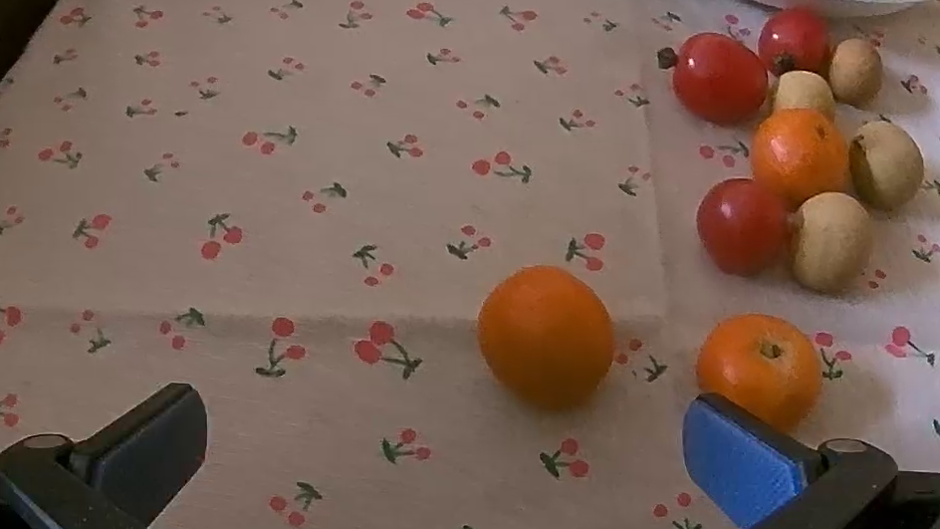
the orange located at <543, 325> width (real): 0.035 metres.
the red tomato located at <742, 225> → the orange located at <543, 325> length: 0.071 metres.
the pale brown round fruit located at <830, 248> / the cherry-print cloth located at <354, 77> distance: 0.176 metres.
